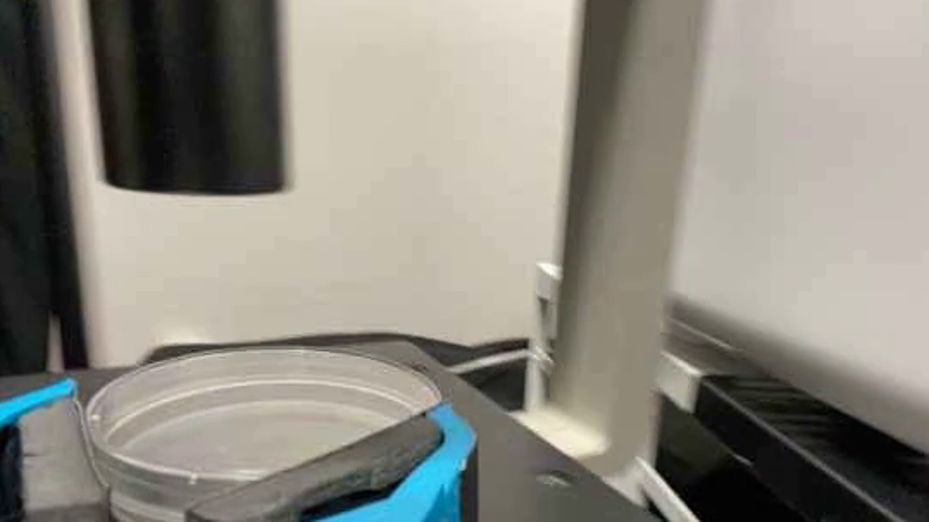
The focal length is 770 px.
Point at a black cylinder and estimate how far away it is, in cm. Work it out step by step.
Location: (183, 16)
Endpoints: (96, 73), (277, 65)
Span in the image = √((277 - 96)² + (73 - 65)²) = 181 px
Real span ≈ 3.7 cm
Depth = focal length · real span / span in the image = 770 · 3.7 / 181 = 15.7 cm
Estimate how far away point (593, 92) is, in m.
0.239
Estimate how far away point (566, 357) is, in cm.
26.6
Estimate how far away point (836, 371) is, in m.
0.293
